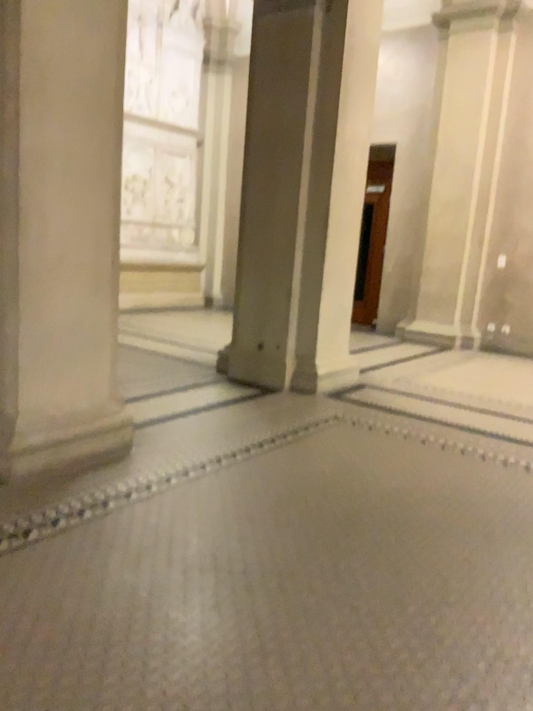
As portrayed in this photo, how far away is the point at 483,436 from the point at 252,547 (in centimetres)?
211

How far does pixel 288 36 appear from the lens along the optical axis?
15.0 feet

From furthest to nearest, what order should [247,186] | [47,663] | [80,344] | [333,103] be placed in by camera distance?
[247,186] > [333,103] > [80,344] > [47,663]

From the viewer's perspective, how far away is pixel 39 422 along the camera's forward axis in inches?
115

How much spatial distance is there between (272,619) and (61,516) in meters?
1.03

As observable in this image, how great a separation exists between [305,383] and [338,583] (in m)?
2.79

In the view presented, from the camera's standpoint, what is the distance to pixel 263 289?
16.3ft

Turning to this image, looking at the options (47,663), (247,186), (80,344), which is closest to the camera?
(47,663)

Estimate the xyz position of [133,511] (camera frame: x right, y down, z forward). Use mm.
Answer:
(-555, 686, 2506)

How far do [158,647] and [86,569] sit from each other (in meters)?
0.49

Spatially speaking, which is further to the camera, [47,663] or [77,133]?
[77,133]

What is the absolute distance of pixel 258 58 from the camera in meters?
4.77

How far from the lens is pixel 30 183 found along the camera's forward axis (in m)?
2.73

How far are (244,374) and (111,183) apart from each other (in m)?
2.27

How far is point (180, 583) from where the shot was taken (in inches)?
78.8

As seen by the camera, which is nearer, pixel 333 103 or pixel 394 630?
pixel 394 630

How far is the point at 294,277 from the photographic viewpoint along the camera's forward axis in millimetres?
4883

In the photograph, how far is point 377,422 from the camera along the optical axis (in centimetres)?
398

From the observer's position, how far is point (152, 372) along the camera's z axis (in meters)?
4.86

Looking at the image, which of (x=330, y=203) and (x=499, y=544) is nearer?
(x=499, y=544)

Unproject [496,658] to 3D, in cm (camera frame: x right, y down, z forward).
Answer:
(68, 91, 176)

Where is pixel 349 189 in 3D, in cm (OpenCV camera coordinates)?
(69, -130, 488)

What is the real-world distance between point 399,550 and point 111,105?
8.00 feet
